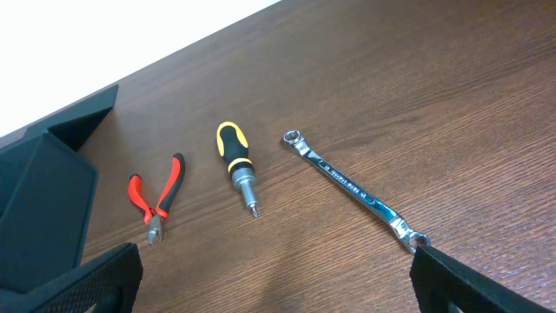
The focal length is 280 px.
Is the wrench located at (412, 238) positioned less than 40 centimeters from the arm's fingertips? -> yes
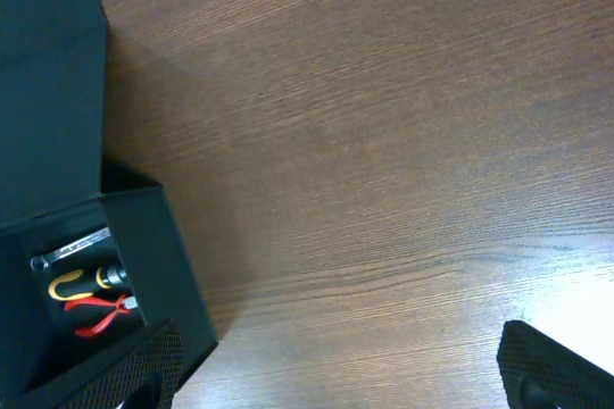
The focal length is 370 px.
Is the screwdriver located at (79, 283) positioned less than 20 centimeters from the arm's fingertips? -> no
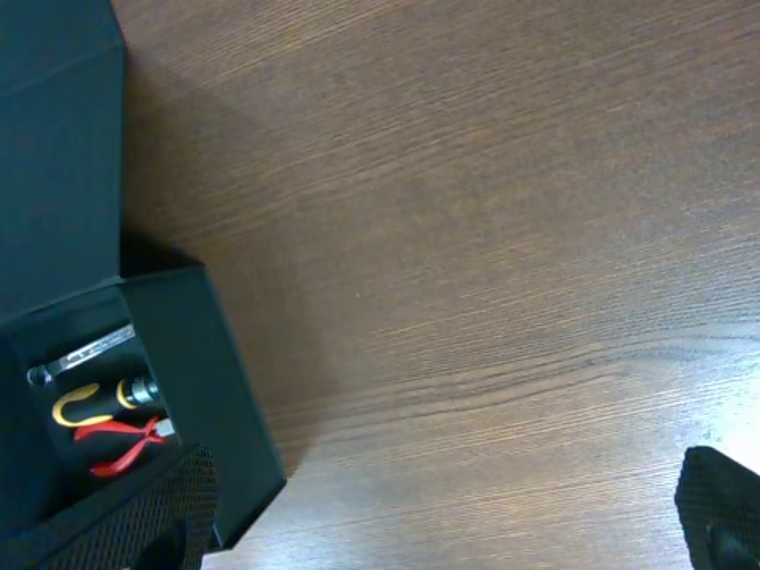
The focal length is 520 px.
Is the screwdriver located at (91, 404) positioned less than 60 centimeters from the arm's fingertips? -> yes
